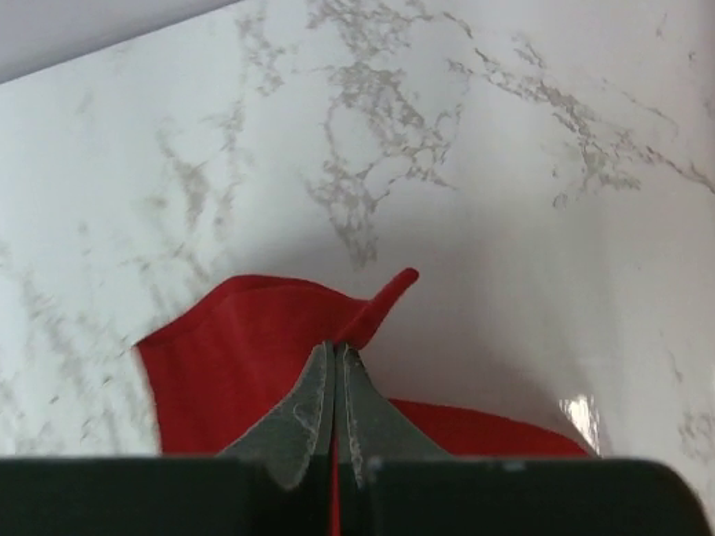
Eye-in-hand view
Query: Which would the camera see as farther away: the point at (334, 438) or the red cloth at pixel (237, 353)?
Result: The red cloth at pixel (237, 353)
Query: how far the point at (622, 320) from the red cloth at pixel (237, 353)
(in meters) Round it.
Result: 0.17m
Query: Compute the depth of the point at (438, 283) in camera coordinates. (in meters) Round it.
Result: 0.24m
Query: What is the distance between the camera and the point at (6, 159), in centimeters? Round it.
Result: 30cm
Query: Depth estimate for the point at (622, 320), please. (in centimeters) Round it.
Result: 22cm
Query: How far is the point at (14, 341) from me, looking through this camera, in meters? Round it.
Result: 0.30m
